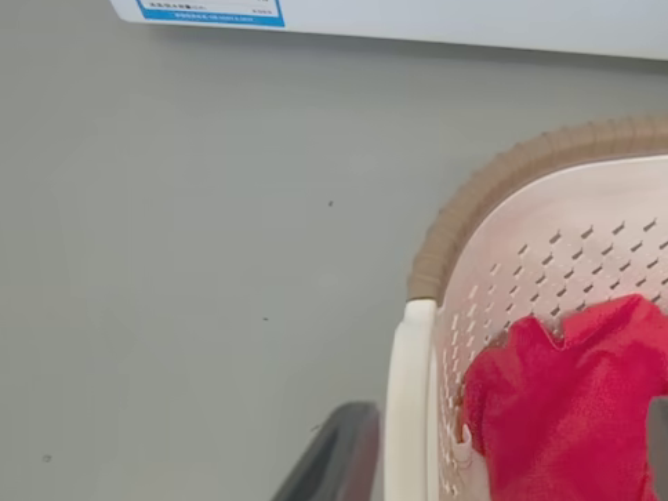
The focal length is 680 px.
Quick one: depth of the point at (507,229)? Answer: 8.7 inches
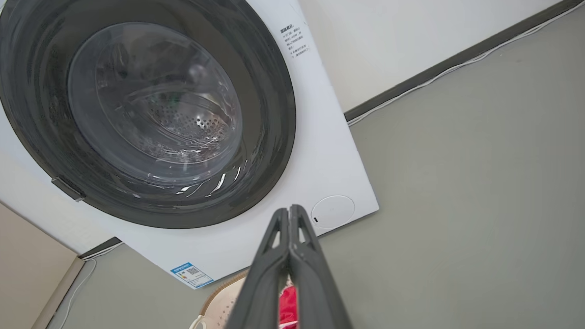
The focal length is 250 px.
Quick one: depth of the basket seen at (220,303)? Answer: 21.4 inches
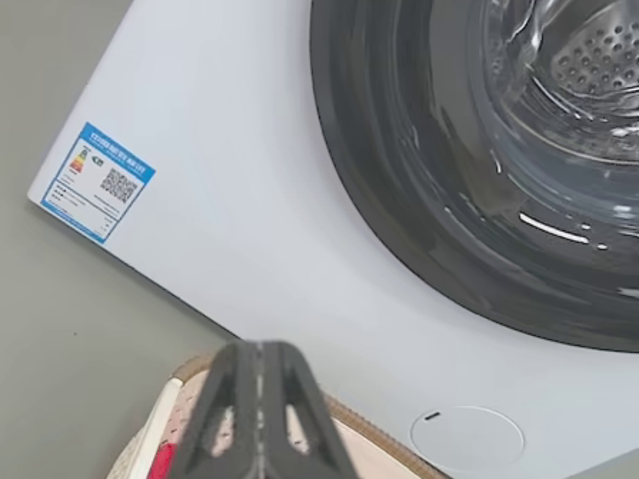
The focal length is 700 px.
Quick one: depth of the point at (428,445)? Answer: 30.1 inches
